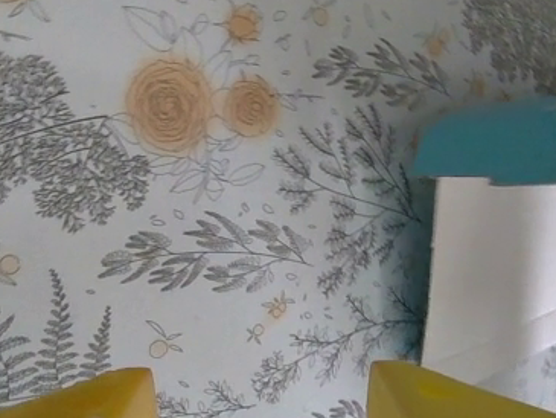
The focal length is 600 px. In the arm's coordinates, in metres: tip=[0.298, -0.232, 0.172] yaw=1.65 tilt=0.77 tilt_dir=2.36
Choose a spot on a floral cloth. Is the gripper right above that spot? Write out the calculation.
Floral cloth: pixel (105, 69)
Where the gripper would land: (11, 277)
Error right in the image ≈ 0.036 m
Error up in the image ≈ 0.080 m
Image right, in the arm's axes = (cos(yaw), sin(yaw)) = (cos(1.65), sin(1.65)) = (-0.079, 0.997)
Image up, in the arm's axes = (-sin(yaw), cos(yaw)) = (-0.997, -0.079)
Move = error right * image right + error up * image up = 0.036 * (-0.079, 0.997) + 0.080 * (-0.997, -0.079) = (-0.083, 0.030) m
New position = tip + move = (0.298, -0.232) + (-0.083, 0.030) = (0.215, -0.202) m
Length of the move = sqrt((-0.083)^2 + 0.030^2) = 0.088 m
Lined up (within 0.02 m)? 0.088 >= 0.02, so no
